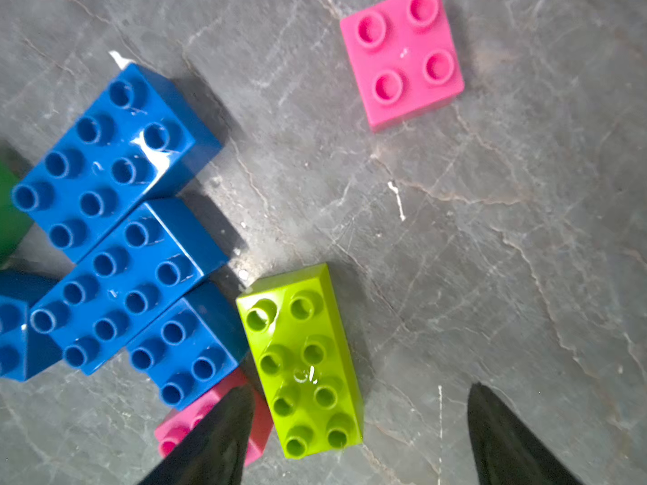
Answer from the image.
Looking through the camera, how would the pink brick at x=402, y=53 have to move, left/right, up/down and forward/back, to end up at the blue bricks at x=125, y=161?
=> left by 9.0 centimeters, then down by 3.1 centimeters, then forward by 0.3 centimeters
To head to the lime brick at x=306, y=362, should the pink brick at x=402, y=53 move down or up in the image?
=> down
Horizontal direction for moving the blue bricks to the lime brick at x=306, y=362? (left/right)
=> right
